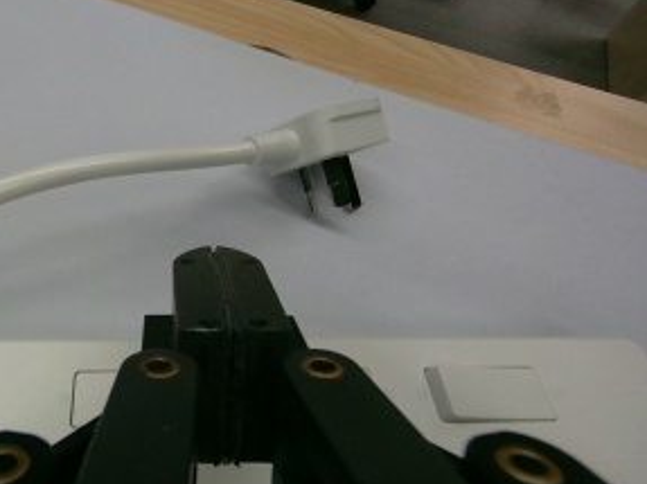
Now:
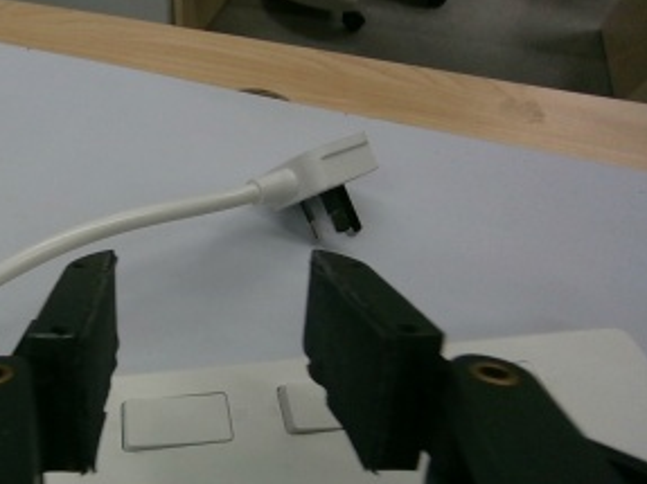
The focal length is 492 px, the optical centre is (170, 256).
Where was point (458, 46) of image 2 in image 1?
[466, 39]
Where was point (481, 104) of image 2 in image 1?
[497, 90]
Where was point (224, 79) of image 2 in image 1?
[228, 31]
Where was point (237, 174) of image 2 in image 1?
[232, 132]
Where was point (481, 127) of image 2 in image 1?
[494, 113]
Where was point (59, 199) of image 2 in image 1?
[32, 138]
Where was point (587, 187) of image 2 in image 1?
[602, 188]
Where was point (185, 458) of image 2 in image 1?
hidden
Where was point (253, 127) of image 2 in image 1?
[255, 83]
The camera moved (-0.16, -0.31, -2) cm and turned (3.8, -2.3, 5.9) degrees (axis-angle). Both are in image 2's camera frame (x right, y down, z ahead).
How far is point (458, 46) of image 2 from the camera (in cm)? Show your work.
Match in image 1: (466, 39)
Lens distortion: small
With the camera's turn undone = (466, 39) rotated by (-3.8, 2.3, -5.9) degrees = (462, 42)
Parallax in x = 462 - 458 = 4 px, too small to triangulate
Estimated depth ≈ 151.6 cm
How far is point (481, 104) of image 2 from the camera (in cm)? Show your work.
Match in image 1: (497, 90)
Lens distortion: small
With the camera's turn undone = (497, 90) rotated by (-3.8, 2.3, -5.9) degrees = (501, 88)
Parallax in x = 501 - 481 = 20 px
Pixels from centre = 501 - 170 = 331 px
Depth = (focal length × move right - pixels from centre × move ahead) / parallax = (492 × (-0.16) - 331 × (-2)) / 20 = (-78.72 - (-662)) / 20 = 583.28 / 20 = 29.2 cm
